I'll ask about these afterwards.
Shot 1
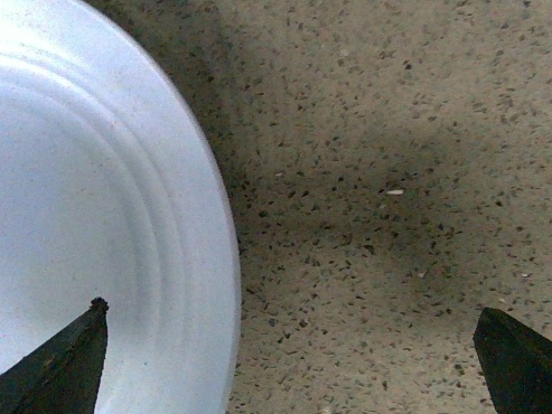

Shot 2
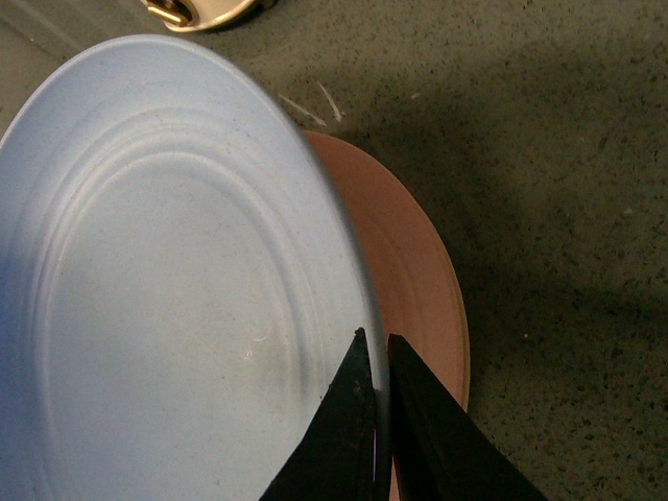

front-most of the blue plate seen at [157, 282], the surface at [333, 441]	The surface at [333, 441]
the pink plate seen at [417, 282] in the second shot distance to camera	0.16 m
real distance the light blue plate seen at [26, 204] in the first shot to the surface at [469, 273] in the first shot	0.15 m
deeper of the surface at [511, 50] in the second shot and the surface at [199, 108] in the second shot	The surface at [511, 50] in the second shot
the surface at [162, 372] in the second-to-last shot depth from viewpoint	0.14 m
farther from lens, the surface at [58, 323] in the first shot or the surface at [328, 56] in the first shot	The surface at [328, 56] in the first shot
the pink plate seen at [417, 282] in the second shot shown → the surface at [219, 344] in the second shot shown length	0.08 m
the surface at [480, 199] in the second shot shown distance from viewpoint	0.19 m
